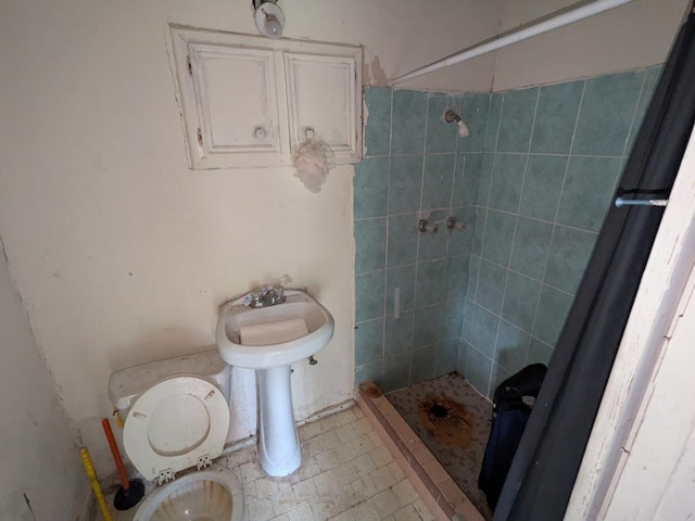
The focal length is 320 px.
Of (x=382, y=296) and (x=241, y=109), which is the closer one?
(x=241, y=109)

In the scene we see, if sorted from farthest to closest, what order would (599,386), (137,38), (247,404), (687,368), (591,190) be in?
1. (247,404)
2. (591,190)
3. (137,38)
4. (599,386)
5. (687,368)

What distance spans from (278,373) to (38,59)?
4.37 feet

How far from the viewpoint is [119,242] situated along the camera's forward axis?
1.21 m

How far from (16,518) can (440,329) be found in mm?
1910

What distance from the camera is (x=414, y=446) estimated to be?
1.49 meters

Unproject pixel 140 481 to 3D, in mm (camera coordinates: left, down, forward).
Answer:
(923, 986, 1430)

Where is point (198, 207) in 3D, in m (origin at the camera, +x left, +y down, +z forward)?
(0.59, -0.21, 1.28)

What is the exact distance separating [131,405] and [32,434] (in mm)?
279

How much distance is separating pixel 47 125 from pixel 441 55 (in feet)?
5.13

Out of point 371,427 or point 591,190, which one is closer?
point 591,190

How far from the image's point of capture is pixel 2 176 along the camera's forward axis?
1.02m

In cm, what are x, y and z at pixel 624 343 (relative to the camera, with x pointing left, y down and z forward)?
(-50, 15, 58)

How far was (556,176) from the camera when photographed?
1413 millimetres

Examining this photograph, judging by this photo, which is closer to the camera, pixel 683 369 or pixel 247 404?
pixel 683 369

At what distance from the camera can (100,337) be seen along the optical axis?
4.17ft

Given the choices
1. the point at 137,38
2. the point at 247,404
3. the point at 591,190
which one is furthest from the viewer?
the point at 247,404

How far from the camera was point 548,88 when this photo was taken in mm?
1395

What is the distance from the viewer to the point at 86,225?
1.15m

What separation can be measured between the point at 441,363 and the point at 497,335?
0.45 m

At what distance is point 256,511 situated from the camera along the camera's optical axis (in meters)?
1.34

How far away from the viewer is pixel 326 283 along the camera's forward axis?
63.1 inches

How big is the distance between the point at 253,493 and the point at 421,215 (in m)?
1.54
